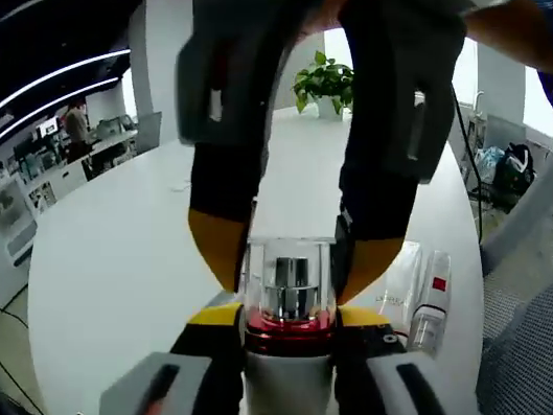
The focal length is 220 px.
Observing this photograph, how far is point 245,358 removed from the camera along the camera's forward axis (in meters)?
0.079

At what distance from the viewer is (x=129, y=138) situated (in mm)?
1890

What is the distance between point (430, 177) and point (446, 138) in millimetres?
16

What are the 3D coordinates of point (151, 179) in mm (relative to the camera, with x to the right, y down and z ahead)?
(-362, -80, 561)

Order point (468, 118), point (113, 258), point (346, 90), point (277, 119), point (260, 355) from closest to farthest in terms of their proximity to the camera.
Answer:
point (260, 355) < point (113, 258) < point (346, 90) < point (277, 119) < point (468, 118)

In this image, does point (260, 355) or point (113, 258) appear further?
point (113, 258)

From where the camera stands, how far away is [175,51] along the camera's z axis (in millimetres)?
2210

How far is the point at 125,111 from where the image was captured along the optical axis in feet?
12.286

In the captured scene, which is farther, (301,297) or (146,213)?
(146,213)

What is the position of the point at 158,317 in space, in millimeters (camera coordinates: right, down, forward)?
(-132, 120, 197)

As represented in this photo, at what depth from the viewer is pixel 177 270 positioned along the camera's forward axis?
0.260 m

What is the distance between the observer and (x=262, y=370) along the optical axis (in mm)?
72

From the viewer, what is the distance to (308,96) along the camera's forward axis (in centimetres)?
107.4

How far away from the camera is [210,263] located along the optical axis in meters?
0.088

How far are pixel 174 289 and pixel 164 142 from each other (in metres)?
2.887

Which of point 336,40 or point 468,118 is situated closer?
point 468,118

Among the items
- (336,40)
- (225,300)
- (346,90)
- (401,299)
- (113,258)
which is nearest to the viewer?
(401,299)

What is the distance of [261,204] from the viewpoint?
0.381m

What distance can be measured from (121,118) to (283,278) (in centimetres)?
414.6

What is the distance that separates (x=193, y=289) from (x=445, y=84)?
27.5cm

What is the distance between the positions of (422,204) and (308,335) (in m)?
0.357

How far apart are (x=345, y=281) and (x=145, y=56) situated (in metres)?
3.177

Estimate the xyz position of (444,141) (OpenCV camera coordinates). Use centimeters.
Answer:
(5.8, -2.3, 5.8)
